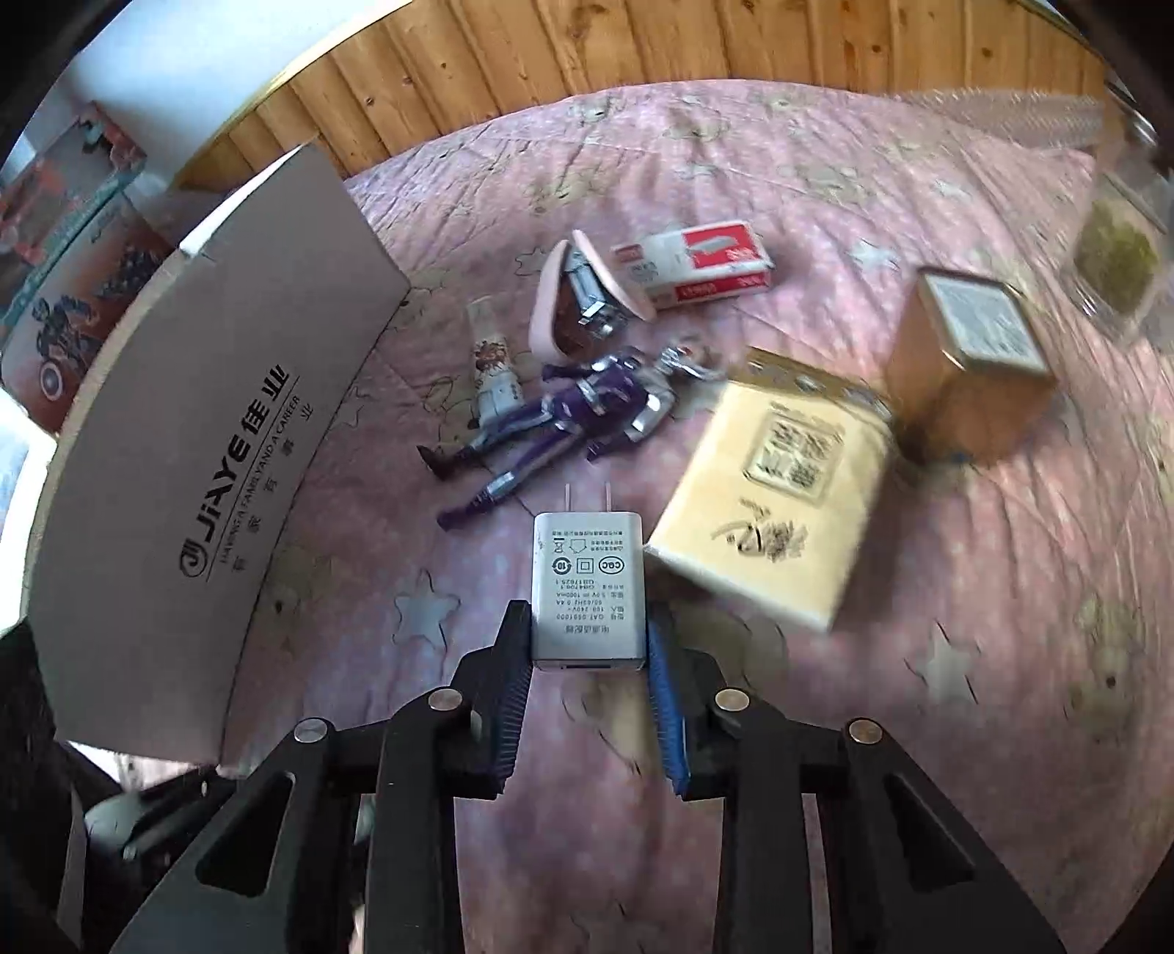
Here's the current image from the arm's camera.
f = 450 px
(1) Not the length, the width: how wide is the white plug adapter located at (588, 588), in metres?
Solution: 0.029 metres
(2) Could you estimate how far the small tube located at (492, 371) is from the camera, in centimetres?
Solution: 17.6 centimetres
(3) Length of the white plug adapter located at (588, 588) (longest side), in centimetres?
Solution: 4.1 centimetres
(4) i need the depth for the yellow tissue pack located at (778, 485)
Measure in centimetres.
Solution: 10.9 centimetres
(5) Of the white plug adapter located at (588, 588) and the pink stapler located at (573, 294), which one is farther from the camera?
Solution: the pink stapler
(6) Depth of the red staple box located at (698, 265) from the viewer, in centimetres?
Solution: 16.7 centimetres
